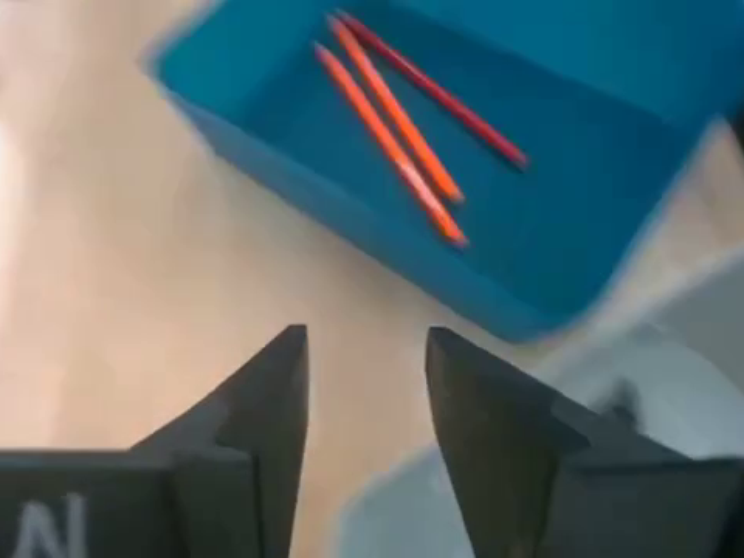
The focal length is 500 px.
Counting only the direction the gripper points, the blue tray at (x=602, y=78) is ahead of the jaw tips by twenty-three centimetres.
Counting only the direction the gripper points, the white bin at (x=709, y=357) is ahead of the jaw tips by ten centimetres.
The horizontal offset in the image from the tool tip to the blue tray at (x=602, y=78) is sixteen centimetres right.
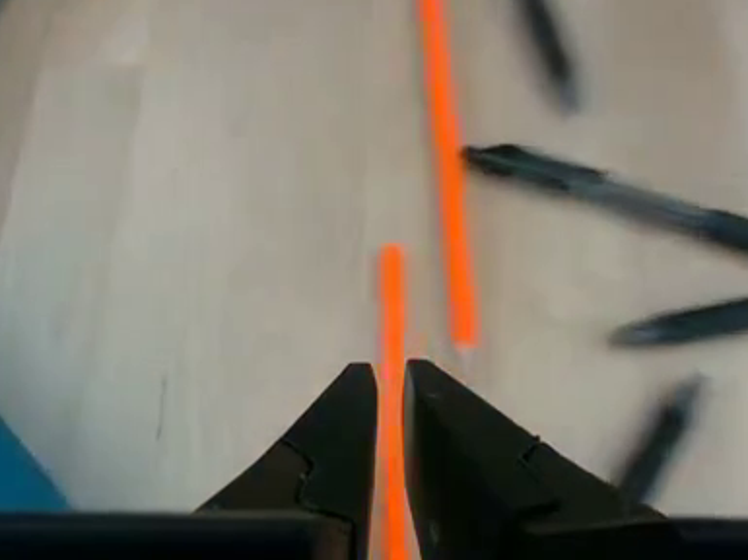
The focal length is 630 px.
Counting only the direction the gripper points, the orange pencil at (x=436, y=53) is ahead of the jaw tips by seventeen centimetres.
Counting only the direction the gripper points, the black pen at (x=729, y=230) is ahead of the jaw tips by eleven centimetres.
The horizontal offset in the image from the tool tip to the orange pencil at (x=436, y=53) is three centimetres right.
